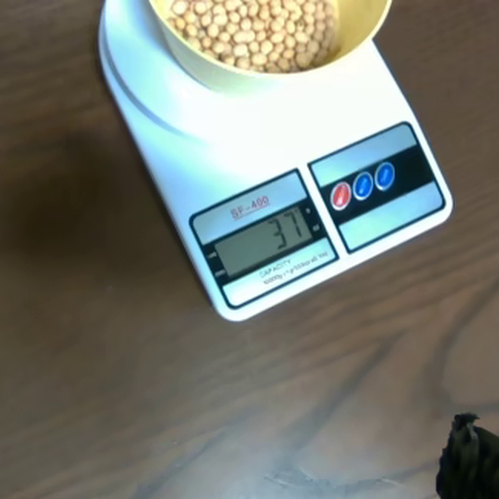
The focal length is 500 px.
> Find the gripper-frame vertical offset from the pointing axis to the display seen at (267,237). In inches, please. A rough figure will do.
Move 1 in down.
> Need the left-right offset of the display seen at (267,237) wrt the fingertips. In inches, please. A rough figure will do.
My estimate is 1 in to the right.
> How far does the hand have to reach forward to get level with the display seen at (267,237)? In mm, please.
182 mm ahead.
